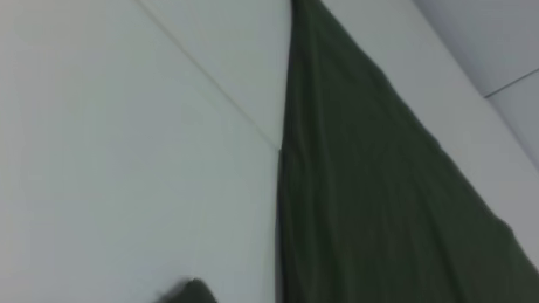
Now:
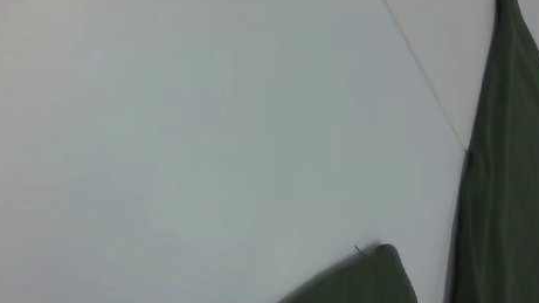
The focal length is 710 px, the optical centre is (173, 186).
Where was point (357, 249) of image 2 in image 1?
[159, 295]
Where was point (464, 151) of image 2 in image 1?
[277, 151]
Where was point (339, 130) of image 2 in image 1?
[118, 169]
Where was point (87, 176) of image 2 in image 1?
out of view
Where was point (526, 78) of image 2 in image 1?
[335, 63]
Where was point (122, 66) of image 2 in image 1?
out of view
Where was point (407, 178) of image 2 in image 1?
[212, 198]
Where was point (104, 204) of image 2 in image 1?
out of view
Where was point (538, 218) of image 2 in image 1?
[371, 198]
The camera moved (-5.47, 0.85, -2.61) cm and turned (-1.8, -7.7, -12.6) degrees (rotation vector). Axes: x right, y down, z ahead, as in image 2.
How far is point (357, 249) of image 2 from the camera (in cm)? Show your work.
Same point in image 1: (159, 295)
Lens distortion: small
Corrected for the turn = (159, 295) rotated by (1.8, 7.7, 12.6) degrees = (233, 278)
Parallax in x = 233 − 357 = -124 px
Pixels from centre = 233 − 173 = 60 px
Depth = (focal length × move right − pixels from centre × move ahead) / parallax = (710 × (-5.47) − 60 × (-2.61)) / (-124) = (-3883.7 − (-156.6)) / (-124) = -3727.1 / (-124) = 30.1 cm
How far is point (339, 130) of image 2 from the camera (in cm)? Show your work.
Same point in image 1: (118, 169)
Lens distortion: small
Corrected for the turn = (118, 169) rotated by (1.8, 7.7, 12.6) degrees = (220, 146)
Parallax in x = 220 − 339 = -119 px
Pixels from centre = 220 − 173 = 47 px
Depth = (focal length × move right − pixels from centre × move ahead) / parallax = (710 × (-5.47) − 47 × (-2.61)) / (-119) = (-3883.7 − (-122.67)) / (-119) = -3761.03 / (-119) = 31.6 cm
